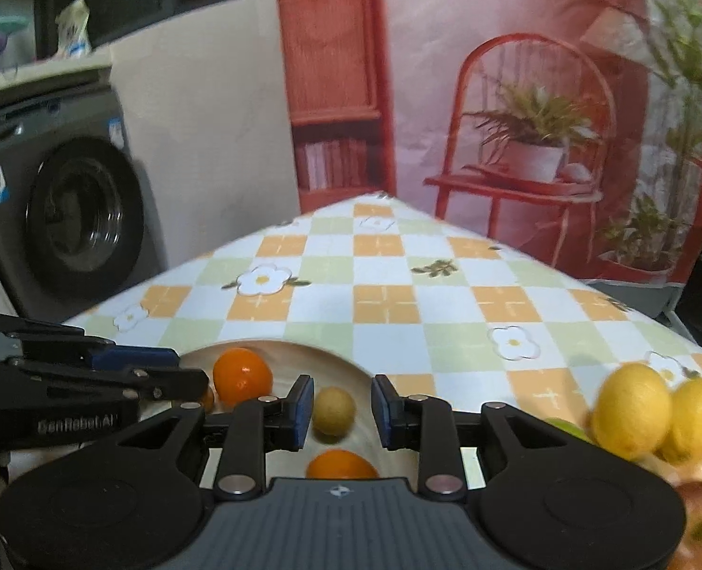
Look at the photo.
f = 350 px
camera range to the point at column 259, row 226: 114 cm
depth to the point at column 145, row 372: 14 cm
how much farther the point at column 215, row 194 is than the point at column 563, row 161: 42 cm
